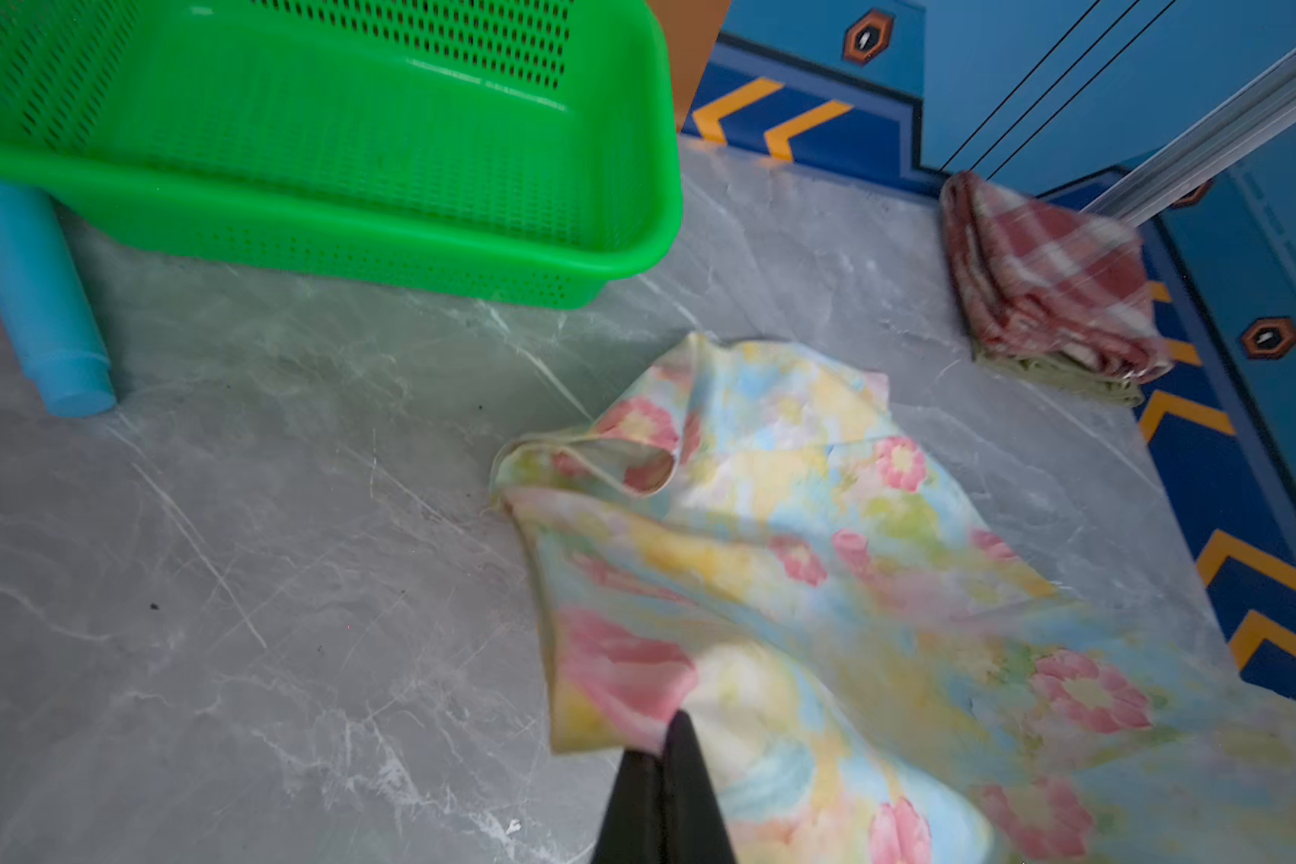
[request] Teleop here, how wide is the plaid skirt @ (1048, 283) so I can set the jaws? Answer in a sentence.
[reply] The true width of the plaid skirt @ (1048, 283) is 215 millimeters.
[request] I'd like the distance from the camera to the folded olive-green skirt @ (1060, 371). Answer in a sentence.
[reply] The folded olive-green skirt @ (1060, 371) sits 556 millimeters from the camera.
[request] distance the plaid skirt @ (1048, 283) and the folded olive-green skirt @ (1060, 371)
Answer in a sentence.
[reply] The plaid skirt @ (1048, 283) and the folded olive-green skirt @ (1060, 371) are 95 millimeters apart.
